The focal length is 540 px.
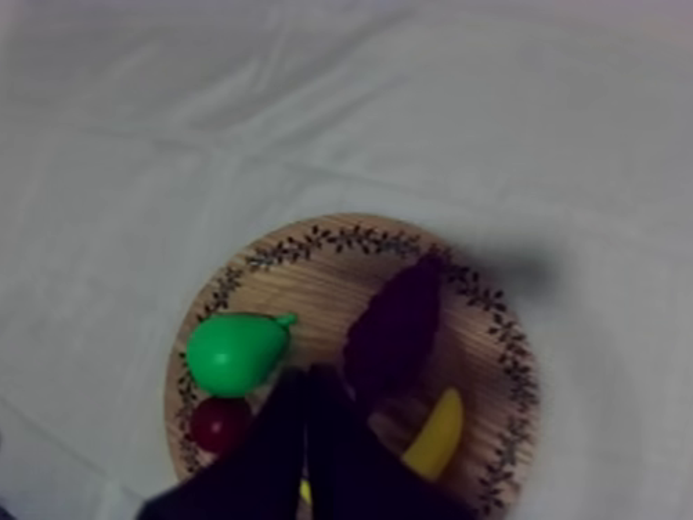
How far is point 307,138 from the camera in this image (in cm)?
48.2

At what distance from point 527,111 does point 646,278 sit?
175mm

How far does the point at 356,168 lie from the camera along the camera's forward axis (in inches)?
18.26

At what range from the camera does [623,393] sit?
36.6 cm

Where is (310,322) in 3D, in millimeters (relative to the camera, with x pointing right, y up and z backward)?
(-29, -52, -440)

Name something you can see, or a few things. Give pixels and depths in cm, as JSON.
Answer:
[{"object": "grapes", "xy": [396, 325], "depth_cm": 37.5}, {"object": "board", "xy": [317, 238], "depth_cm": 44.8}]

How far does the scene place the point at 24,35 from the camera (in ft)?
2.127

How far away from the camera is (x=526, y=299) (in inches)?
15.87

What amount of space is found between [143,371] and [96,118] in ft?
0.985

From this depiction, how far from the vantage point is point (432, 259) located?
0.418m

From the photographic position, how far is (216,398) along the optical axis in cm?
40.7

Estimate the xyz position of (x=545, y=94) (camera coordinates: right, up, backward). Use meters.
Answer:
(0.177, 0.146, -0.438)

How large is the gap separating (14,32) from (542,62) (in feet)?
2.431

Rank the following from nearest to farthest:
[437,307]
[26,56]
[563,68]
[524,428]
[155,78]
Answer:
[524,428] → [437,307] → [563,68] → [155,78] → [26,56]

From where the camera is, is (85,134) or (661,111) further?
(85,134)

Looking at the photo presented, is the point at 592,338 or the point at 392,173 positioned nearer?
the point at 592,338

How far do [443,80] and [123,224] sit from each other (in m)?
0.342

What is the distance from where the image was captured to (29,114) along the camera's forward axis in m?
0.598
